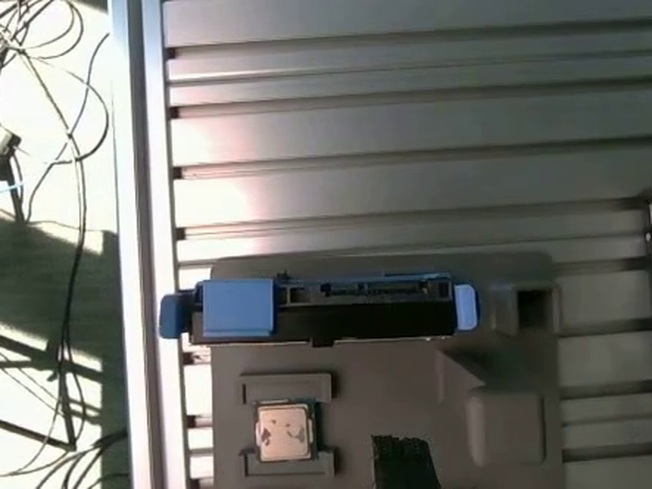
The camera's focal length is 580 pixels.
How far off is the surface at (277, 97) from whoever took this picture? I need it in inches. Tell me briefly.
The range from the camera to the surface at (277, 97) is 15.1 inches.
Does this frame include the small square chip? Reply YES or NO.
YES
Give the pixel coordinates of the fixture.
(512, 393)
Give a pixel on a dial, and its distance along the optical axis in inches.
I can't tell, because I don't see any dial.
